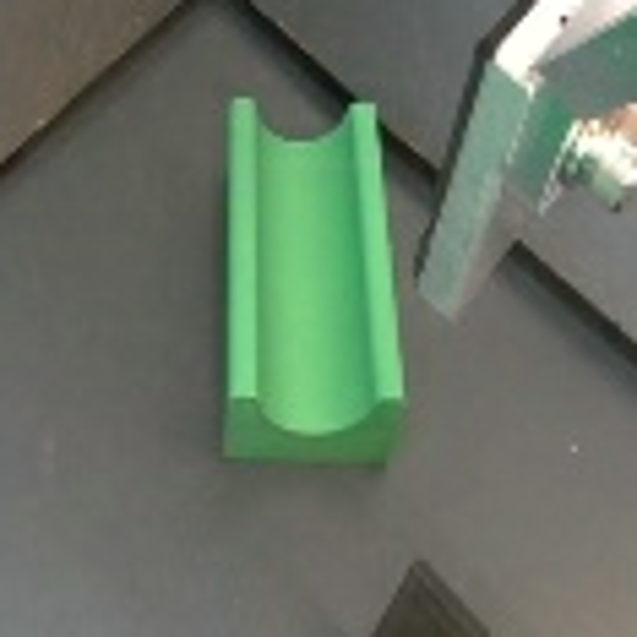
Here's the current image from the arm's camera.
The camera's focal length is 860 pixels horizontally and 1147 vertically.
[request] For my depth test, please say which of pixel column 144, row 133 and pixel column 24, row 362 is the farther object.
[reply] Pixel column 144, row 133.
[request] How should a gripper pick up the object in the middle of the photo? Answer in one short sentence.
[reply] Close the jaws on its two long outer sides, near the middle of its length.
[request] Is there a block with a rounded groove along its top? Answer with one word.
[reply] Yes
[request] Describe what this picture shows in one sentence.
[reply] A green block with a rounded channel along its length sits on a dark grey surface, with part of what looks like a gripper at the upper right.
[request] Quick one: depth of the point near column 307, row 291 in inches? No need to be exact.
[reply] Around 13 inches.
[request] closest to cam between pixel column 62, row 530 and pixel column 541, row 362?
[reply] Pixel column 62, row 530.
